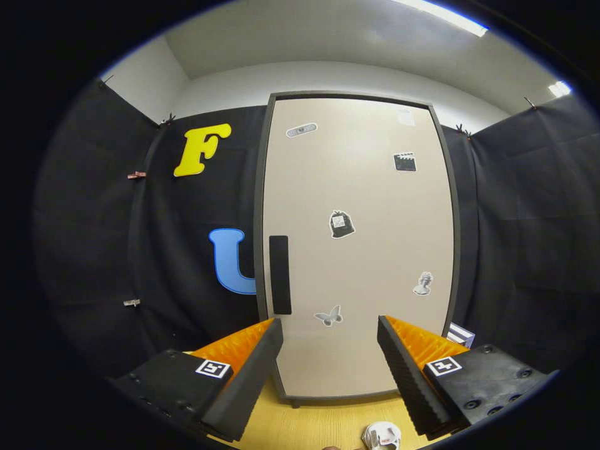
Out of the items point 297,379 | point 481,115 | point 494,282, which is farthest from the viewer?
point 481,115

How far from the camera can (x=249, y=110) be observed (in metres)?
0.879

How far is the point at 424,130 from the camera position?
1.086 ft

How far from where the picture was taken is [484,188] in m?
0.783

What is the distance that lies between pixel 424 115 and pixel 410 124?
0.209 ft

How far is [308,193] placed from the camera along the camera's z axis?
33.3cm

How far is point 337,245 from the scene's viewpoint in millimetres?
320

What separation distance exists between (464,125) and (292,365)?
1.643 m

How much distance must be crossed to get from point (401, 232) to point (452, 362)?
29.1cm

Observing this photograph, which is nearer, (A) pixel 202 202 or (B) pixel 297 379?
(B) pixel 297 379

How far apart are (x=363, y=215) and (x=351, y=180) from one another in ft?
0.229

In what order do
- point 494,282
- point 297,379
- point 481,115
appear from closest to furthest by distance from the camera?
point 297,379, point 494,282, point 481,115

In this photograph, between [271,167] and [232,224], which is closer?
[271,167]

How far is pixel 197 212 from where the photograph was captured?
0.823 meters

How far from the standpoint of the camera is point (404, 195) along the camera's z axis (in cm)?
31.9

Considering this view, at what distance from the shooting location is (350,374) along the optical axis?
29.7 centimetres

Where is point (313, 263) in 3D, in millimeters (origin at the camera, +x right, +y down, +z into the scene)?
(21, 70, 321)

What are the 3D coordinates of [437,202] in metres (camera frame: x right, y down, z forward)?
(0.248, -0.051, 0.312)

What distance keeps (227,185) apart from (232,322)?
26.32 inches

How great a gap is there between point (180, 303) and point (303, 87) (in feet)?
4.676

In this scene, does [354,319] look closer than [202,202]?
Yes

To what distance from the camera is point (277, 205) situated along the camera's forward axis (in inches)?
13.27

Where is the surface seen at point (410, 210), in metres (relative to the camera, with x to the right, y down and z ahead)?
(0.188, -0.031, 0.316)
